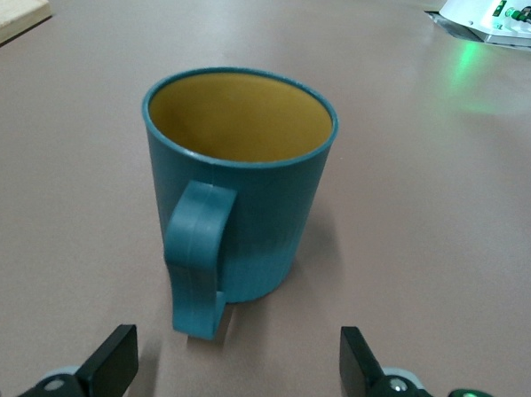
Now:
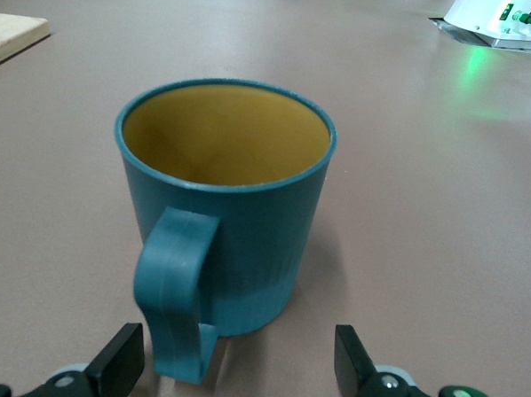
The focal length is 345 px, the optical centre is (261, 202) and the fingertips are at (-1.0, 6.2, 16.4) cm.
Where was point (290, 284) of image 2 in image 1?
[290, 259]
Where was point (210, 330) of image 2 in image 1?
[219, 295]
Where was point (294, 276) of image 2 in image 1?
[294, 251]
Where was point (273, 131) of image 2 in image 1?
[280, 117]
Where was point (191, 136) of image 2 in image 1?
[203, 120]
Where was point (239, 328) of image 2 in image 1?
[245, 295]
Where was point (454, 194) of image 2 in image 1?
[444, 183]
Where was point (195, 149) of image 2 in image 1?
[208, 131]
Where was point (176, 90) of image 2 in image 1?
[193, 77]
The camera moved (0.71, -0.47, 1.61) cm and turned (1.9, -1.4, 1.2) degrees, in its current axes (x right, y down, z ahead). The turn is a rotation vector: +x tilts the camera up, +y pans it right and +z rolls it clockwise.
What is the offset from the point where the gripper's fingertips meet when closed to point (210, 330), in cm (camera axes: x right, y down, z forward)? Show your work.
In image 1: (219, 295)
Lens distortion: small, but there's too little parallax to triangulate reliably
Estimated depth: about 14.7 cm
Right of the camera = (x - centre x) * depth / focal length = (210 - 261) * 14.7 / 345 = -2.2 cm
Down from the camera = (y - centre y) * depth / focal length = (330 - 202) * 14.7 / 345 = 5.5 cm
From the fingertips = (right, down, depth) - fingertips = (-2.2, 5.5, 14.7) - (-1.0, 6.2, 16.4) = (-1.2, -0.7, -1.7) cm
Between the fingers? yes
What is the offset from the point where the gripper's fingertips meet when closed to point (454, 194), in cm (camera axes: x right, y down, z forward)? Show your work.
In image 1: (444, 183)
Lens distortion: small
Without the rotation = (444, 183) rotated by (-1.9, 1.4, -1.2) degrees = (454, 190)
Parallax in y = 190 - 194 = -4 px, too small to triangulate
Estimated depth: about 26.8 cm
Right of the camera = (x - centre x) * depth / focal length = (454 - 261) * 26.8 / 345 = 15.0 cm
Down from the camera = (y - centre y) * depth / focal length = (194 - 202) * 26.8 / 345 = -0.6 cm
From the fingertips = (right, down, depth) - fingertips = (15.0, -0.6, 26.8) - (-1.0, 6.2, 16.4) = (16.0, -6.8, 10.4) cm
Between the fingers? no
